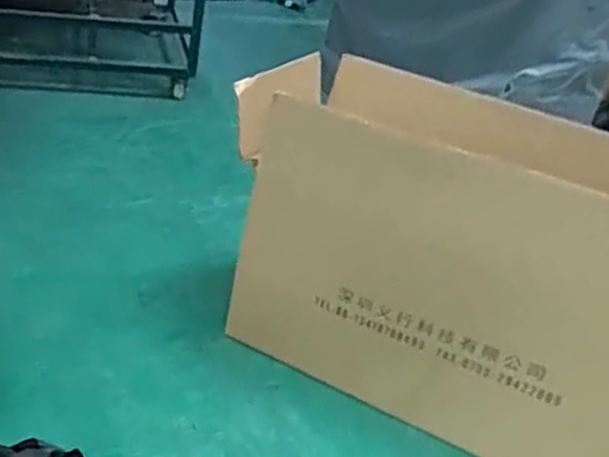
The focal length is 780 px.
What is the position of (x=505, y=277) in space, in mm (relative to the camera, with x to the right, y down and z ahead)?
(314, 78, 1301)

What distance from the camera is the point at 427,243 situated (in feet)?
4.370

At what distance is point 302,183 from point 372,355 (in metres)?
0.332

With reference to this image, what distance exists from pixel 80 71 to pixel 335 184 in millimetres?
1379

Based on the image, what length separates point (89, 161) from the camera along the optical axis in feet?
6.685

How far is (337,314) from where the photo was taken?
142.6cm

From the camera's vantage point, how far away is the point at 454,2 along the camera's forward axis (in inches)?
86.35

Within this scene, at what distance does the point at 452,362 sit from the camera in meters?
1.373

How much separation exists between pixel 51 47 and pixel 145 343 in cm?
140.0

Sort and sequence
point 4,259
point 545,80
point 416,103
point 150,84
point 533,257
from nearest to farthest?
point 533,257
point 416,103
point 4,259
point 545,80
point 150,84

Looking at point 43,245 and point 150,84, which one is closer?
point 43,245

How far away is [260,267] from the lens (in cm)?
148.3

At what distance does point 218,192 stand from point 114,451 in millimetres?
884

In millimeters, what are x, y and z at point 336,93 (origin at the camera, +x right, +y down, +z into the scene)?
(55, -253, 1475)

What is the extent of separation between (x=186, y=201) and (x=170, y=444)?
815 mm

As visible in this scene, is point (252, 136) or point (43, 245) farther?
point (43, 245)

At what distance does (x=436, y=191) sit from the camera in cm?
129.5

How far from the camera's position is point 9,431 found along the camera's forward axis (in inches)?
48.27

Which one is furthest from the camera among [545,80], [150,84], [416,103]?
[150,84]

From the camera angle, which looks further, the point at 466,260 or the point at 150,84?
the point at 150,84

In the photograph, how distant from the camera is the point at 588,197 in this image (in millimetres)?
1215

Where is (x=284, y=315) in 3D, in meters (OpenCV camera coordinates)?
(-0.041, 0.164, 1.469)

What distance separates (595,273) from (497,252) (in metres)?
0.141
